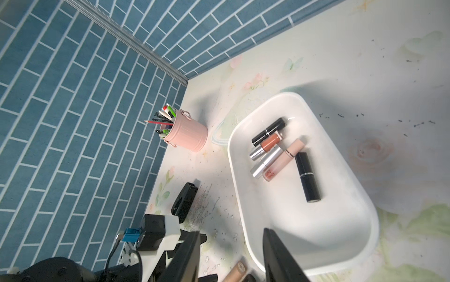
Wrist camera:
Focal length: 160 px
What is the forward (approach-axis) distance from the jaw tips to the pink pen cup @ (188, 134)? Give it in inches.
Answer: 14.7
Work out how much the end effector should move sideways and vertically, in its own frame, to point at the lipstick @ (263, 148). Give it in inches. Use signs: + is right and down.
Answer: (2.8, 2.4)
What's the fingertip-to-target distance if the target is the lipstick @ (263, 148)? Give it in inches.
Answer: 9.7
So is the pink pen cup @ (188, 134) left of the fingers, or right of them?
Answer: left
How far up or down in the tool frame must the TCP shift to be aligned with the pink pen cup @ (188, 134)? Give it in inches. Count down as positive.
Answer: 3.7
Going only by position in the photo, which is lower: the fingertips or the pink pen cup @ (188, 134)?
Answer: the fingertips
